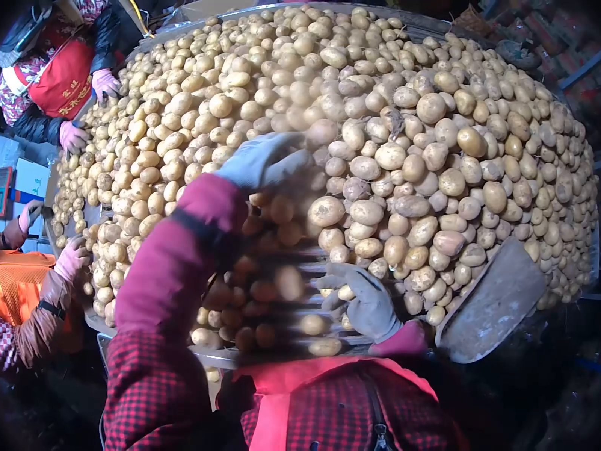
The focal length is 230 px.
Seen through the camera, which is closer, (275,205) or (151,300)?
(151,300)

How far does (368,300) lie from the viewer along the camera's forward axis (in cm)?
31.9

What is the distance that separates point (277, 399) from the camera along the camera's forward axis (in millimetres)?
166

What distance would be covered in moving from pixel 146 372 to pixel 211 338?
277 millimetres

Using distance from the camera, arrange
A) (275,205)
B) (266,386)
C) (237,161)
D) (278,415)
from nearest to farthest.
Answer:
1. (278,415)
2. (266,386)
3. (237,161)
4. (275,205)

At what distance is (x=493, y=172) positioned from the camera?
10.46 inches

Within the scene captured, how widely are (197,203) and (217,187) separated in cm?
3.1

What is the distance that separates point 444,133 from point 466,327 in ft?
1.319

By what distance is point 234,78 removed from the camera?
1.301 feet

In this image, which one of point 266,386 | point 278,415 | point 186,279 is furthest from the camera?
point 186,279

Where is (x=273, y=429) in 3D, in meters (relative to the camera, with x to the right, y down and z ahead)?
(-0.022, 0.158, 0.126)

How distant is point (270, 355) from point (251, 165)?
358mm

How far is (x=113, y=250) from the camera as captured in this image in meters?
0.359

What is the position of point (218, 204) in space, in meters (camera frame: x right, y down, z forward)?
(-0.099, -0.025, 0.268)

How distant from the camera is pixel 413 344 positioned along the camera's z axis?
29.6 centimetres

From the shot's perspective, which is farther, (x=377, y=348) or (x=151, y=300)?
(x=377, y=348)

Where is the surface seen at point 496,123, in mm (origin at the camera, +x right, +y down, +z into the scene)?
(326, -173, 252)

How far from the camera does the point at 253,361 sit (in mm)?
389

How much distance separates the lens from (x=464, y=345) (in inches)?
13.76

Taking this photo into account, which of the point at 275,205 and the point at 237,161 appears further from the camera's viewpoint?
the point at 275,205

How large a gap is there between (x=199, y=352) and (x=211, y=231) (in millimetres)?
281

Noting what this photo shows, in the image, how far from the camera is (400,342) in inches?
12.14

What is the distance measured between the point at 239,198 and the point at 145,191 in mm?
269
